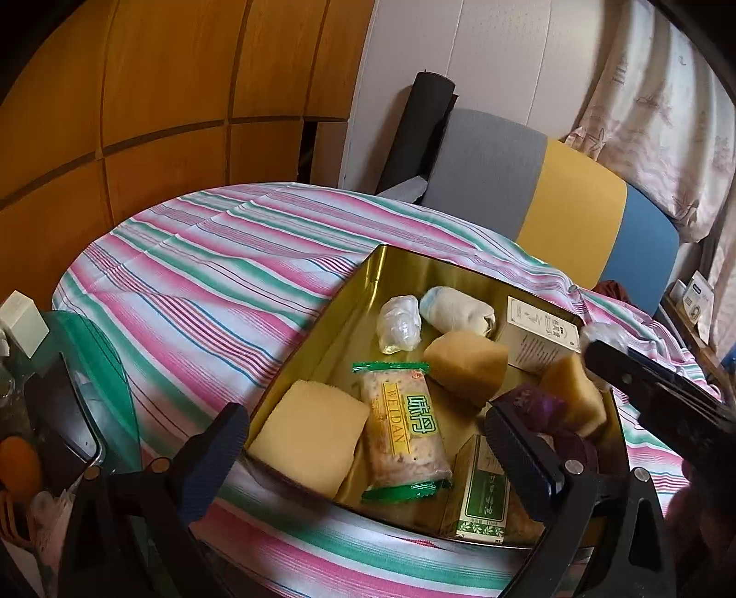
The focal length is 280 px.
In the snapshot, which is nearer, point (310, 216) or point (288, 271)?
point (288, 271)

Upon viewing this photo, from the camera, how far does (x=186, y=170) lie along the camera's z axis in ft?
1.734

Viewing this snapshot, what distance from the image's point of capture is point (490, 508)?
0.401ft

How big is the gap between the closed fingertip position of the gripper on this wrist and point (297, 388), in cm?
6.1

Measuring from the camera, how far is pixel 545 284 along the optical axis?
414 mm

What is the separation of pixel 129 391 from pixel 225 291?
0.498ft

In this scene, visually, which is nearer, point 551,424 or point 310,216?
point 551,424

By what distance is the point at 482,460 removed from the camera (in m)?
0.148

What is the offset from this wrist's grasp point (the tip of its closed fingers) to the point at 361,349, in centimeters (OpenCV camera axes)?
(-0.4, -0.9, 12.8)

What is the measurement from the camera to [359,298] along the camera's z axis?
299 mm

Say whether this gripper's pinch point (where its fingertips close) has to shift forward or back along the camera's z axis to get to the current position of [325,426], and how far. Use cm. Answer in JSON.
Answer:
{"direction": "forward", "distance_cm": 2.2}

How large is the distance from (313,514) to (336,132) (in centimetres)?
136.5

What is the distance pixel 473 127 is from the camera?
2.621 feet

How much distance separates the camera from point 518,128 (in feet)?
2.424

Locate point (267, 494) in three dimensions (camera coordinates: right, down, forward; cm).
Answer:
(-6.2, 10.8, 14.6)

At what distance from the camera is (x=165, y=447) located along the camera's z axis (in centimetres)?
15.2

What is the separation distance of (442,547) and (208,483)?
0.135 metres

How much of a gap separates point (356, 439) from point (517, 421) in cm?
9.3

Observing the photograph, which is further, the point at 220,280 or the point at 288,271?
the point at 288,271

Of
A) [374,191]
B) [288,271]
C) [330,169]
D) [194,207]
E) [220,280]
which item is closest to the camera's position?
[220,280]

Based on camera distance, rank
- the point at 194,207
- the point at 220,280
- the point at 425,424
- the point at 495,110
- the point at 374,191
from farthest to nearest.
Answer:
the point at 374,191
the point at 495,110
the point at 194,207
the point at 220,280
the point at 425,424

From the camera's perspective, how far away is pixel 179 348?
21.1 centimetres

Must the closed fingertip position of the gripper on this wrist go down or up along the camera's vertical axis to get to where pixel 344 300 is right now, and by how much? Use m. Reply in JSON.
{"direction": "up", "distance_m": 0.054}

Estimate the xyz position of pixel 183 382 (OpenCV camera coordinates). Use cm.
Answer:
(-14.6, 4.9, 18.9)

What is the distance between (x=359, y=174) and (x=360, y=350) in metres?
1.299

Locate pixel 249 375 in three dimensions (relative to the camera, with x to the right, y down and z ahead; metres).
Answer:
(-0.093, 0.043, 0.210)

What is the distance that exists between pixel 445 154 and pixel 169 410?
107.0 cm
